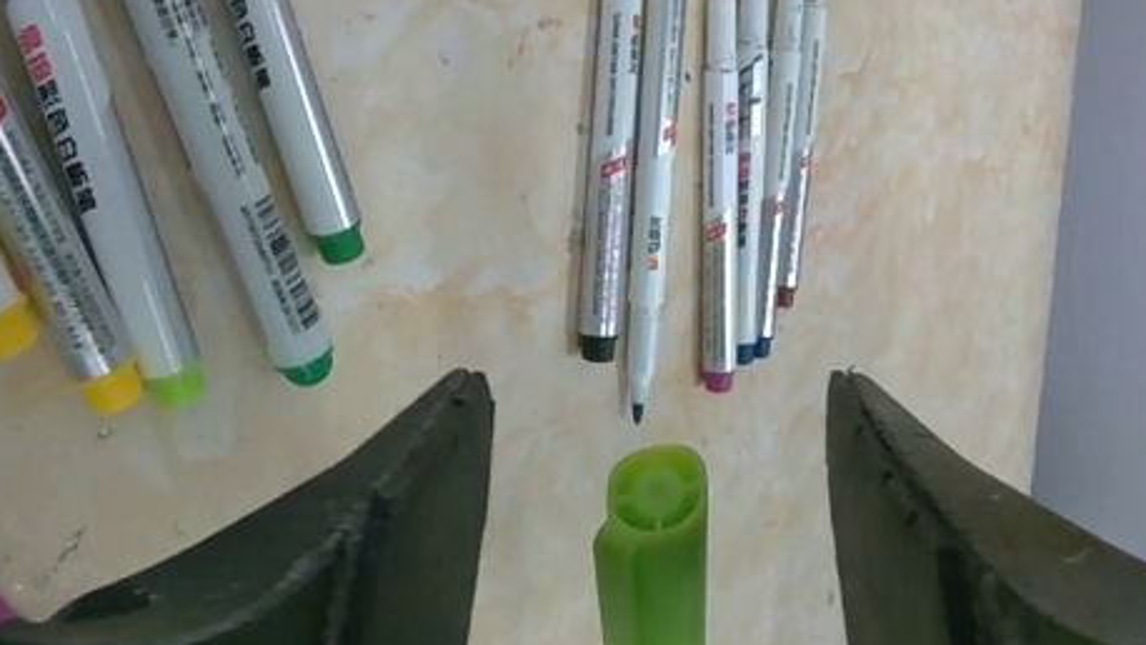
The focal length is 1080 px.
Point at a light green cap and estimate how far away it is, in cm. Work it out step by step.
Position in the image: (649, 541)
Opposite edges: (596, 581), (704, 581)
Span in the image = 704 − 596 = 108 px
Physical span ≈ 1.3 cm
Distance = focal length × physical span ÷ span in the image = 1080 × 1.3 ÷ 108 = 13.0 cm
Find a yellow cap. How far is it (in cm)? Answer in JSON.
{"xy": [8, 331], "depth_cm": 16.2}
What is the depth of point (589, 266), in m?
0.284
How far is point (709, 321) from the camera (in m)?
0.338
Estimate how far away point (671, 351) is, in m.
0.329
